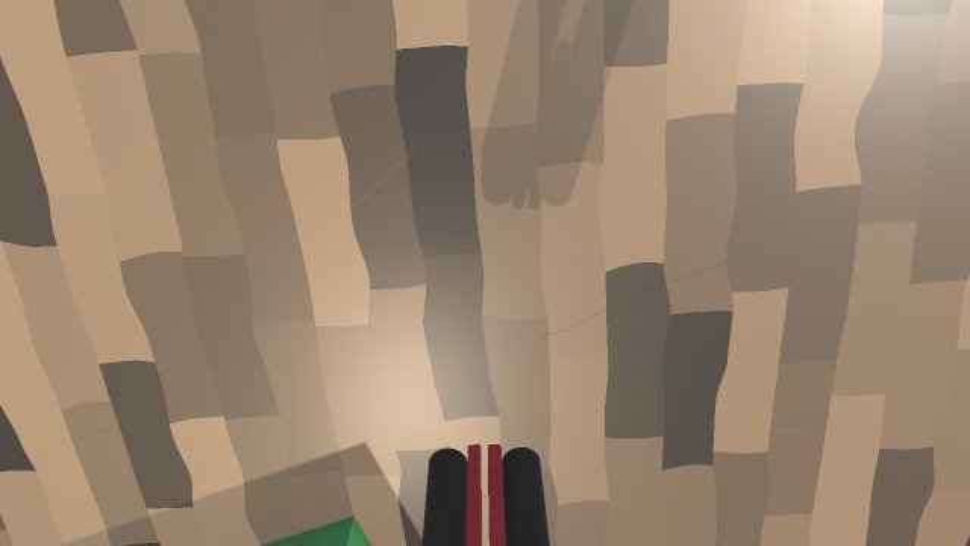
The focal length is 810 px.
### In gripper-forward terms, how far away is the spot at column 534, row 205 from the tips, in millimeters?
33 millimeters.

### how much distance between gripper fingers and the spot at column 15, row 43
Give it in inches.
3.2 inches.

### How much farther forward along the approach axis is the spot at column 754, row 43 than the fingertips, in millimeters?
32 millimeters.

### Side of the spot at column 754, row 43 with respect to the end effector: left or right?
Right.

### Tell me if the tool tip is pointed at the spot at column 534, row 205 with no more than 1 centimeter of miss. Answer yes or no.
No.

